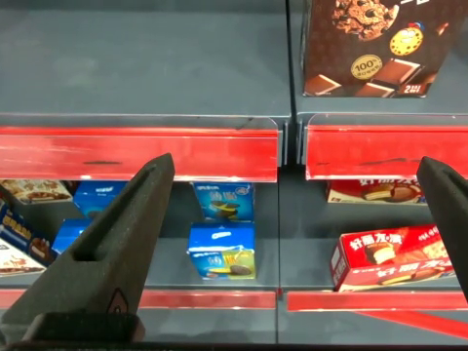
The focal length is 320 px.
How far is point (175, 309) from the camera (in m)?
0.59
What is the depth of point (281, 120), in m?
0.22
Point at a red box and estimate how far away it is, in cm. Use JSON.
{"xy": [381, 257], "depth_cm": 48.1}
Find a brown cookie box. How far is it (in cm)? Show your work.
Location: (340, 48)
Edge pixels: (302, 48), (449, 48)
Span in the image = 449 − 302 = 147 px
Physical span ≈ 9.1 cm
Depth = focal length × physical span / span in the image = 320 × 9.1 / 147 = 19.8 cm
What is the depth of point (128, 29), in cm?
28.4
